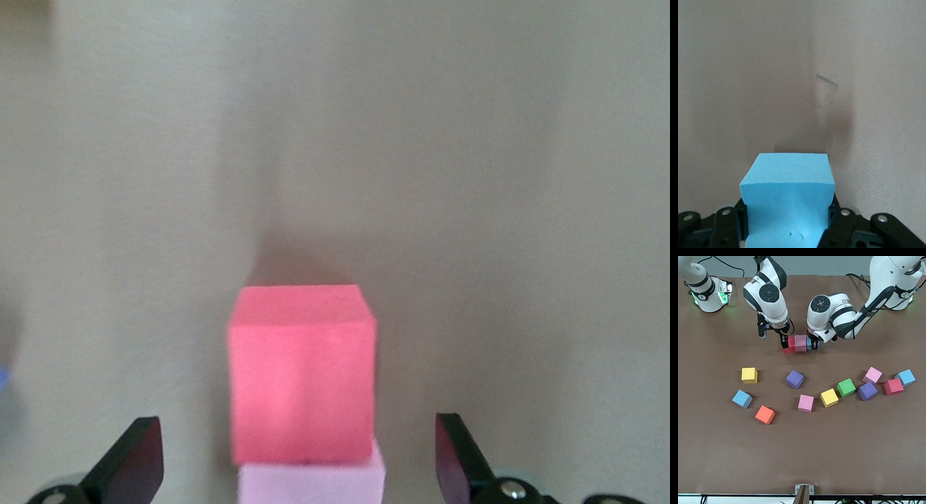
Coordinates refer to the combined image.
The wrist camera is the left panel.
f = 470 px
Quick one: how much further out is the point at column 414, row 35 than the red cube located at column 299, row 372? 3.7cm
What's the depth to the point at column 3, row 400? 23.7cm
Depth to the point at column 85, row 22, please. 21.0cm
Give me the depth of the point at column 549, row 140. 24.0cm
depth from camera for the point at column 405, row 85 22.9cm
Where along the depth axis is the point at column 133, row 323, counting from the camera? 23.7cm
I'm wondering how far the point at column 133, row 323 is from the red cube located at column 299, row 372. 10.3cm
